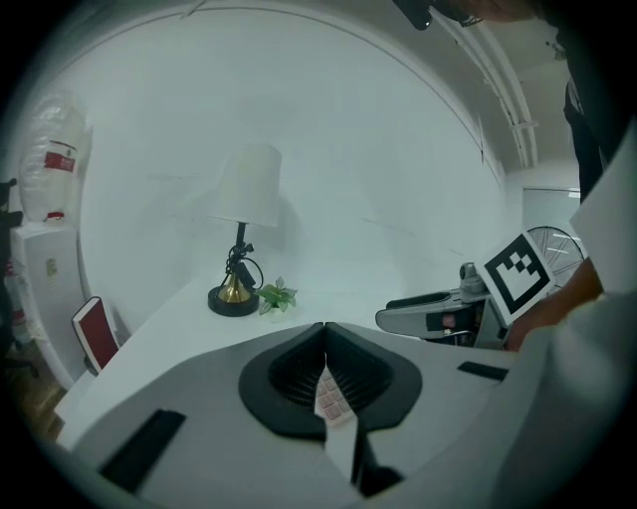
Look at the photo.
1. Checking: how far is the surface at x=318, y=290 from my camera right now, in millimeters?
544 mm
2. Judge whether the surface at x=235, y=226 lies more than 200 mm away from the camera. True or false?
true
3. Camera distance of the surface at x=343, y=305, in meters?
0.486 m
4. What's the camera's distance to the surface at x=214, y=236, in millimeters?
407 mm
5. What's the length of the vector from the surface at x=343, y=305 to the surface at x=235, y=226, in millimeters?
433 mm
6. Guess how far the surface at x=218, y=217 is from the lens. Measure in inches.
10.0 in
